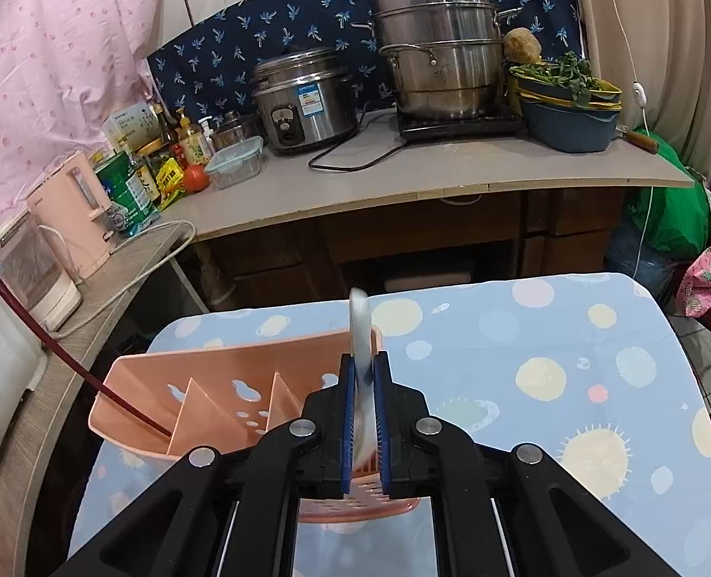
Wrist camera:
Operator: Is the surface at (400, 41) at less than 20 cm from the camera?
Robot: No.
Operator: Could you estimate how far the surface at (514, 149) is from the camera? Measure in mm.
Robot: 543 mm.
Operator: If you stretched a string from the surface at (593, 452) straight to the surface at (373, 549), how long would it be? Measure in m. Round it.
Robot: 0.18 m.
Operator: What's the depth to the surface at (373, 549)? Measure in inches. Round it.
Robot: 7 in.
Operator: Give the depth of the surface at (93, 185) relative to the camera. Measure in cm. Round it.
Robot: 48 cm.
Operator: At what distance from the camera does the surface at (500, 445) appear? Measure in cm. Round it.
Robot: 21 cm.
